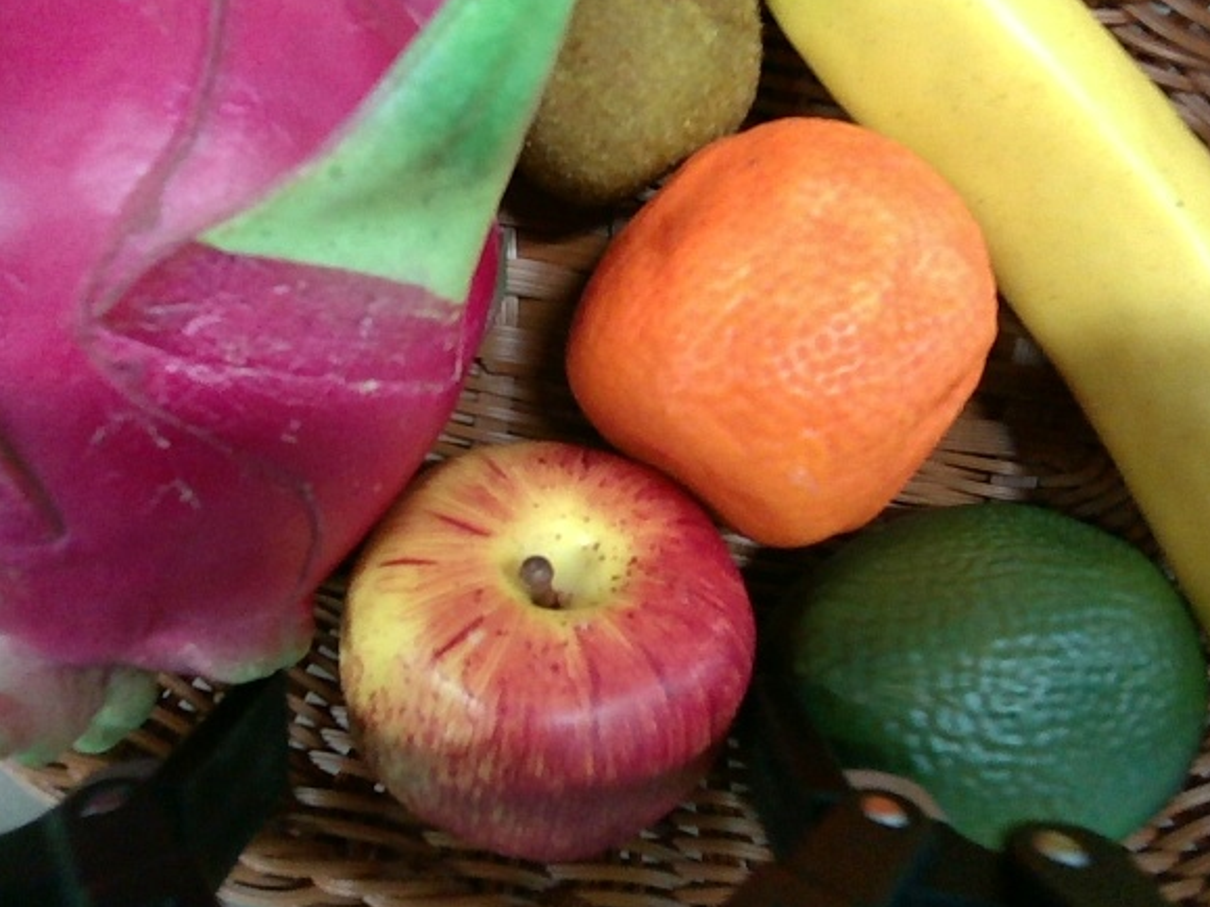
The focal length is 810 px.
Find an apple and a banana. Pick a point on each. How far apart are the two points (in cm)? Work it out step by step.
Apple: pixel (548, 623), depth ≈ 12.4 cm
Banana: pixel (928, 17), depth ≈ 13.3 cm
Offset across the image ≈ 11.6 cm
Depth offset = 13.3 − 12.4 = 0.9 cm
Distance = √(offset across the image² + depth offset²) = √(11.6² + 0.9²) = 11.6 cm
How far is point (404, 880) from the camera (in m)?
0.147
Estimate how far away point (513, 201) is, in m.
0.175
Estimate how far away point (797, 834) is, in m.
0.118
